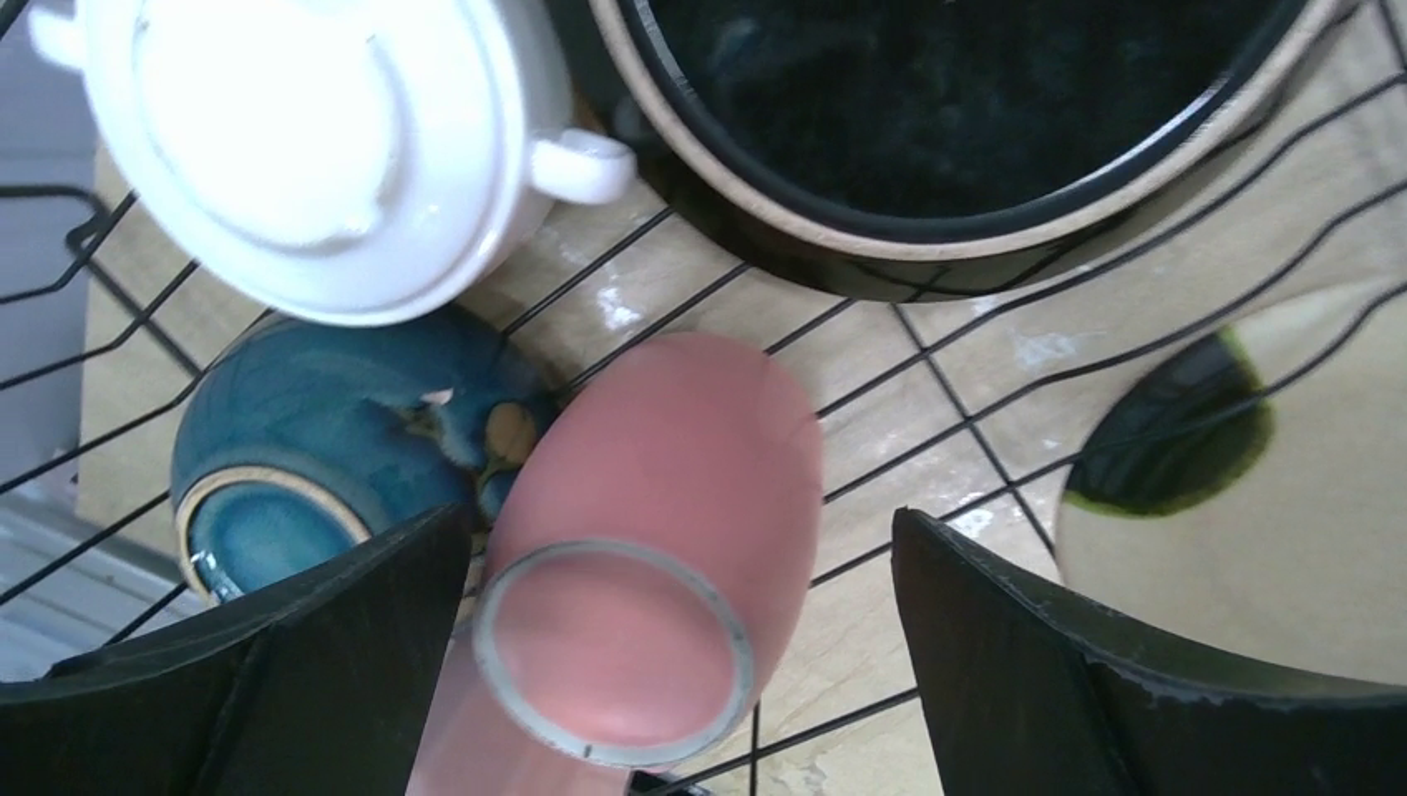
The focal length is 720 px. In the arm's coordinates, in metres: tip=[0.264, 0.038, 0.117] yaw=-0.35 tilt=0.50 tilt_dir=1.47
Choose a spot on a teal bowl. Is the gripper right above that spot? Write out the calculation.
Teal bowl: at (354, 427)
Going straight down, the gripper lands at: (677, 519)
Error right in the image ≈ -0.091 m
Error up in the image ≈ 0.003 m
Image right, in the arm's axes = (cos(yaw), sin(yaw)) = (cos(-0.35), sin(-0.35)) = (0.939, -0.343)
Image up, in the arm's axes = (-sin(yaw), cos(yaw)) = (0.343, 0.939)
Move = error right × image right + error up × image up = -0.091 × (0.939, -0.343) + 0.003 × (0.343, 0.939) = (-0.084, 0.034) m
New position = tip + move = (0.264, 0.038) + (-0.084, 0.034) = (0.180, 0.072) m
Distance to move = √((-0.084)² + 0.034²) = 0.091 m
Lined up (within 0.02 m)? 0.091 ≥ 0.02, so no
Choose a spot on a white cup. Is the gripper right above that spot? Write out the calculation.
White cup: at (349, 148)
Going straight down, the gripper lands at: (677, 519)
Error right in the image ≈ -0.078 m
Error up in the image ≈ 0.071 m
Image right, in the arm's axes = (cos(yaw), sin(yaw)) = (cos(-0.35), sin(-0.35)) = (0.939, -0.343)
Image up, in the arm's axes = (-sin(yaw), cos(yaw)) = (0.343, 0.939)
Move = error right × image right + error up × image up = -0.078 × (0.939, -0.343) + 0.071 × (0.343, 0.939) = (-0.049, 0.093) m
New position = tip + move = (0.264, 0.038) + (-0.049, 0.093) = (0.215, 0.131) m
Distance to move = √((-0.049)² + 0.093²) = 0.105 m
Lined up (within 0.02 m)? 0.105 ≥ 0.02, so no
